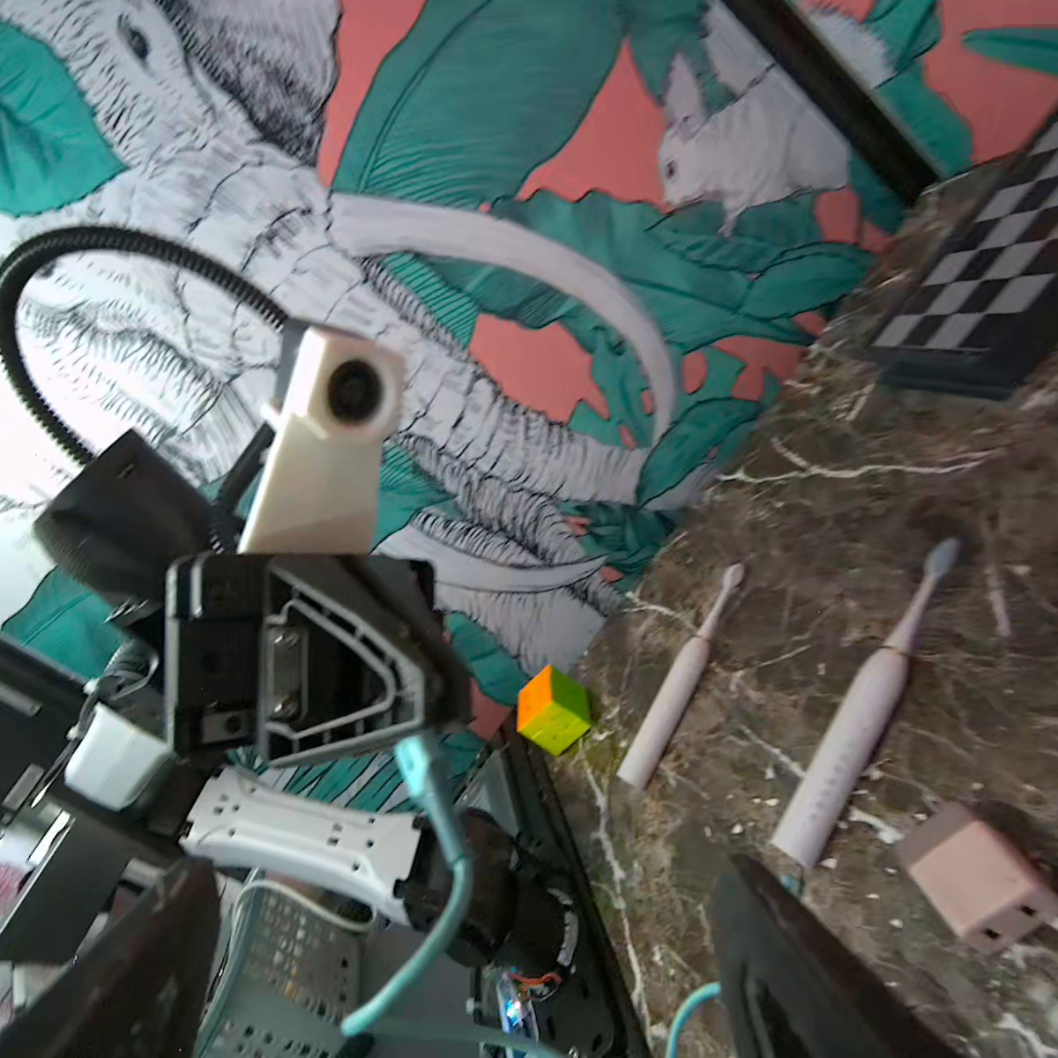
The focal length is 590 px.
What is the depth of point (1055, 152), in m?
0.443
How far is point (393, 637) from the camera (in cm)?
16.4
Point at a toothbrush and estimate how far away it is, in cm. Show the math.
Pixel: (875, 692)
Endpoints: (790, 856), (955, 539)
Size in the image = √((955 − 790)² + (856 − 539)²) = 357 px
Real size ≈ 20.9 cm
Distance from the camera = focal length × real size ÷ size in the image = 590 × 20.9 ÷ 357 = 34.5 cm
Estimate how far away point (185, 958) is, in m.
0.082
